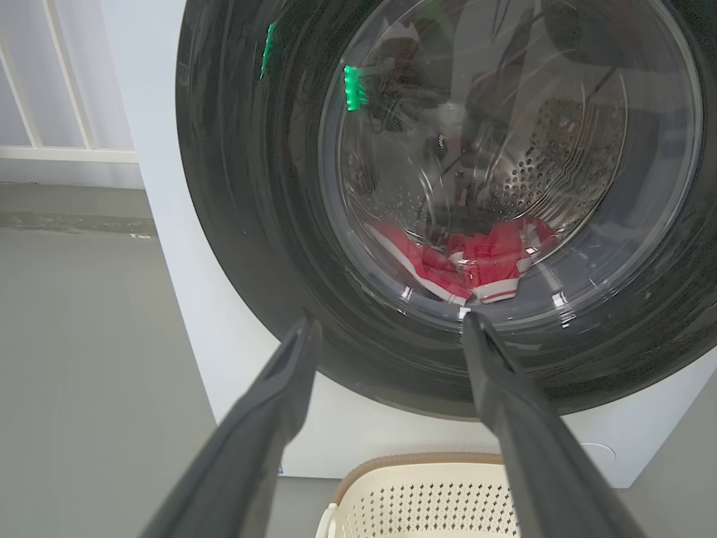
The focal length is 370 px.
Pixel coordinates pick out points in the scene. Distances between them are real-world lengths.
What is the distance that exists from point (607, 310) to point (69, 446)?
27.10 inches

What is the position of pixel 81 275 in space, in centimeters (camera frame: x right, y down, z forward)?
(-59.8, 1.3, 85.2)

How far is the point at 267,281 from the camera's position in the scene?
0.959 feet

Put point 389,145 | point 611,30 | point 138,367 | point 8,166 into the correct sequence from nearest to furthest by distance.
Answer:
1. point 611,30
2. point 389,145
3. point 138,367
4. point 8,166

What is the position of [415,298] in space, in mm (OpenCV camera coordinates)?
(54, 28, 344)

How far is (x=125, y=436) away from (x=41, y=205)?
31.05 inches

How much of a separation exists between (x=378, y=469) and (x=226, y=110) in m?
0.373

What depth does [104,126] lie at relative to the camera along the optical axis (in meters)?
0.948

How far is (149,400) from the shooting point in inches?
23.67

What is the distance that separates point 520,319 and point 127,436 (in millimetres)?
559

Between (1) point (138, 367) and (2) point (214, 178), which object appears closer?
(2) point (214, 178)

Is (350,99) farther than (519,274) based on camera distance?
No

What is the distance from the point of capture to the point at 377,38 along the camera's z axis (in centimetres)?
24.0

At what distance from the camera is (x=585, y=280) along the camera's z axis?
31.3 centimetres

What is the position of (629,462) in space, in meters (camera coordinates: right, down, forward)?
(0.346, 0.251, 0.431)

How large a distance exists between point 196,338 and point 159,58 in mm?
244

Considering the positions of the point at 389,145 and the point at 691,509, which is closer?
the point at 389,145

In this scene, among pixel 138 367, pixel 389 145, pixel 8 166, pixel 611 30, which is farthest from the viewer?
pixel 8 166

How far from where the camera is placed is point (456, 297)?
357 millimetres

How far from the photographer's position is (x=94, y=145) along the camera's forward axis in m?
0.979

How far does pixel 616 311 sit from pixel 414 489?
29.5 cm

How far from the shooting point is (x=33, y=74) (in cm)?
88.8

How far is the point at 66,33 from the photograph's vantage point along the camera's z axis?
83.0cm
